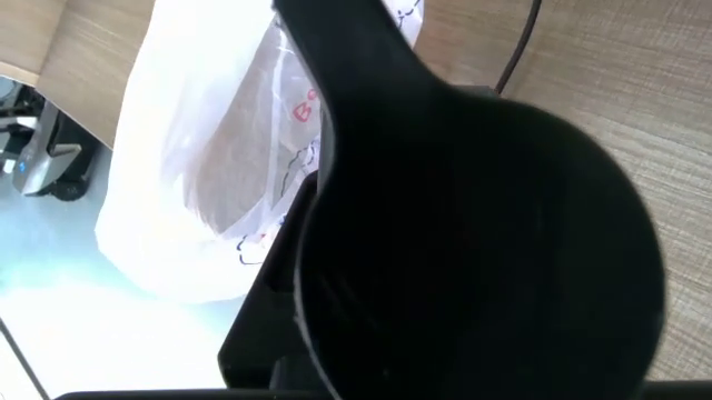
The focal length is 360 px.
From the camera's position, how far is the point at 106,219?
0.28 metres

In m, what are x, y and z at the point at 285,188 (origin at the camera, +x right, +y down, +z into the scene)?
(-0.057, -0.008, 0.301)

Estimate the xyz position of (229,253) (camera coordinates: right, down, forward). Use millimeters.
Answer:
(-80, 36, 235)

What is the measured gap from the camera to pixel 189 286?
0.26 m

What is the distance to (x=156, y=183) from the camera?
0.31 m

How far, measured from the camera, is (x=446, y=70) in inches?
10.12

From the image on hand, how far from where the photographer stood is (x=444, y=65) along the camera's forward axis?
0.849ft

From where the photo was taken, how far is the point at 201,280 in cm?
25.3

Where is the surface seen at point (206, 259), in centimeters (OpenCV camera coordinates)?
(-10.0, 4.1, 24.6)

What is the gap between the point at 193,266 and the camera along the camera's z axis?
25.1 cm

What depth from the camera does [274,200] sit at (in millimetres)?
307

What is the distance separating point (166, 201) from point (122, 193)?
34mm

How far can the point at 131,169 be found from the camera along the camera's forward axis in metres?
0.30
